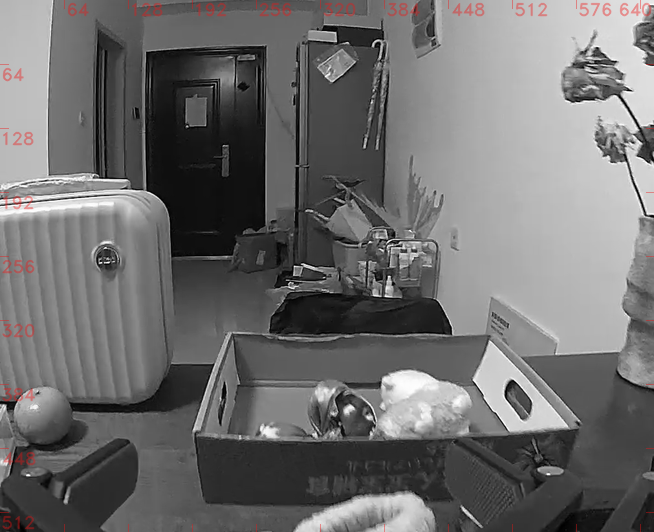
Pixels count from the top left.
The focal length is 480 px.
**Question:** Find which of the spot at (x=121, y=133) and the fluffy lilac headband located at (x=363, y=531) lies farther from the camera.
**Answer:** spot at (x=121, y=133)

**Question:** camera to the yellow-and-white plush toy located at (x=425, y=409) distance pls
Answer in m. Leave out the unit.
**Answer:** 0.423

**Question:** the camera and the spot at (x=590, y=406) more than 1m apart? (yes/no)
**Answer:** No

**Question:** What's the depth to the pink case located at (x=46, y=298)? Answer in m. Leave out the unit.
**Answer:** 0.441

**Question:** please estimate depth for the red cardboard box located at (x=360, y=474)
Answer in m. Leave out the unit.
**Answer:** 0.352

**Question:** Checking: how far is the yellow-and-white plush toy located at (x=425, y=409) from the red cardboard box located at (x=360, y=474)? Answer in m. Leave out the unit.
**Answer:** 0.100

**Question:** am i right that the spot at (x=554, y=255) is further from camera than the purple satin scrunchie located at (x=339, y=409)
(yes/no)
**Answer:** Yes

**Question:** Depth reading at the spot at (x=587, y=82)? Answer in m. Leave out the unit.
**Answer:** 0.396

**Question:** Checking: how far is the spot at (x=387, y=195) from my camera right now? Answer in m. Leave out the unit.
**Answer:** 2.982

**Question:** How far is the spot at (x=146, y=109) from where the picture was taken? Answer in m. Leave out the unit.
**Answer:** 4.362

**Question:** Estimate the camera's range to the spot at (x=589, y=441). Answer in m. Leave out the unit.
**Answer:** 0.455

